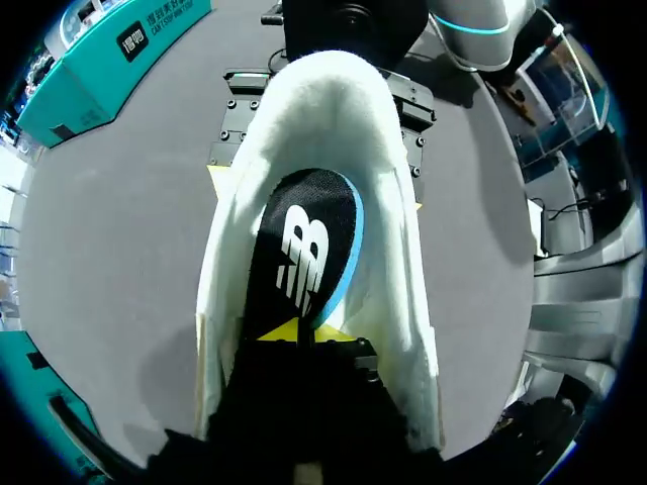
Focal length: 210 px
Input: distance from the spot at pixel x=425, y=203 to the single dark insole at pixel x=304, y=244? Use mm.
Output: roughly 130 millimetres
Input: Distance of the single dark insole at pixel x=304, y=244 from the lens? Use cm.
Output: roughly 10.8 centimetres
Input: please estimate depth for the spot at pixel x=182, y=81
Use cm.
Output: roughly 17.2 centimetres
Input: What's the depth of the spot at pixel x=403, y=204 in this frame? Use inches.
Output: roughly 2.6 inches
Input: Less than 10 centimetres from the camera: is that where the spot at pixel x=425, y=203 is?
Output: no
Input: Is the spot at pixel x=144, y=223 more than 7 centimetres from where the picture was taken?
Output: yes
